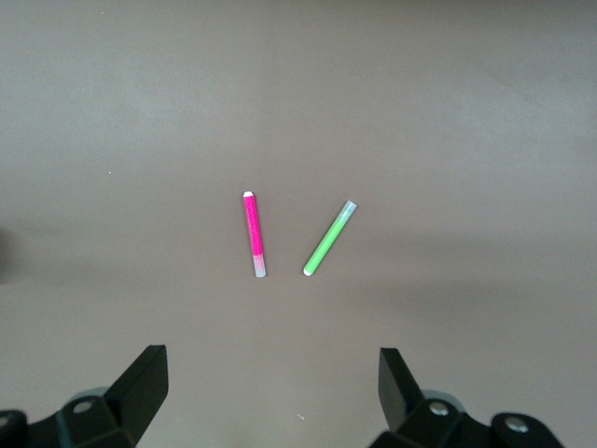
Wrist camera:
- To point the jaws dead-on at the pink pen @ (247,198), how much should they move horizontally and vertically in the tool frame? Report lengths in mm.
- 65 millimetres left, 56 millimetres up.
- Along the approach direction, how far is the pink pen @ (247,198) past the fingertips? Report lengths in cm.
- 38.6 centimetres.
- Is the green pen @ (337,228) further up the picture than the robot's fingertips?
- Yes.
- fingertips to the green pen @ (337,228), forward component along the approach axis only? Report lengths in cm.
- 38.6 centimetres.
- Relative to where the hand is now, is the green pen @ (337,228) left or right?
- Right.
